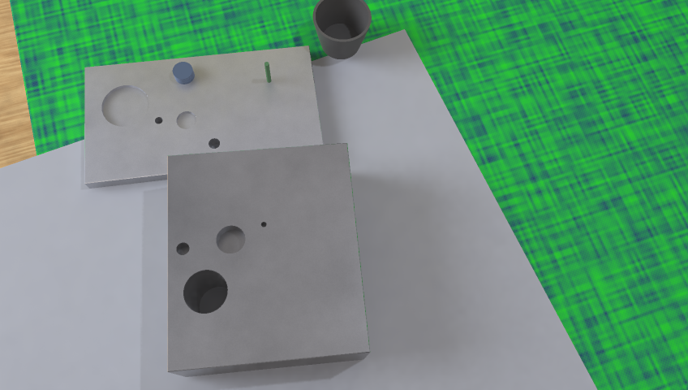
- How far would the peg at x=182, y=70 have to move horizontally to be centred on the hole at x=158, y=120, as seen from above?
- roughly 5.2 cm
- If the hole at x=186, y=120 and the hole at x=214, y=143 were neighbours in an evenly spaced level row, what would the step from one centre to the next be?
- roughly 3.6 cm
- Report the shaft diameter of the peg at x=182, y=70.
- roughly 1.9 cm
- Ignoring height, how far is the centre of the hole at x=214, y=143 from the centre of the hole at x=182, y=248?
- roughly 11.4 cm
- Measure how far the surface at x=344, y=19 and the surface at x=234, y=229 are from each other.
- roughly 25.5 cm
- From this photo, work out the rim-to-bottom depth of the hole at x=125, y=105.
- roughly 0.4 cm
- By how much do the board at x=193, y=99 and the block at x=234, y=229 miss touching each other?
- roughly 0.7 cm
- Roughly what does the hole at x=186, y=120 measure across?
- roughly 1.8 cm
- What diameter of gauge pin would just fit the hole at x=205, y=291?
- roughly 3.3 cm
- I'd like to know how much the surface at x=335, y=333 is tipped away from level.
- roughly 0 degrees
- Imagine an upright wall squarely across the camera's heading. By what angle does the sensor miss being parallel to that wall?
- roughly 70 degrees
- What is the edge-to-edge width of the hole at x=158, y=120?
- roughly 0.7 cm
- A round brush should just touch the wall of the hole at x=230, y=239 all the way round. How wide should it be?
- roughly 2.3 cm
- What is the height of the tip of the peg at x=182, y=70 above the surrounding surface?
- roughly 1.0 cm
